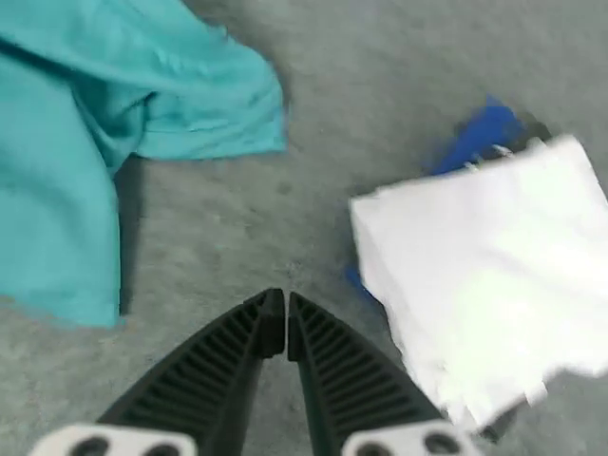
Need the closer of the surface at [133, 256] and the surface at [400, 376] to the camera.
The surface at [400, 376].
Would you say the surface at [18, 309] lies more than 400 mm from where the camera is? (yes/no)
No.
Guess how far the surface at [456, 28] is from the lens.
327 mm.
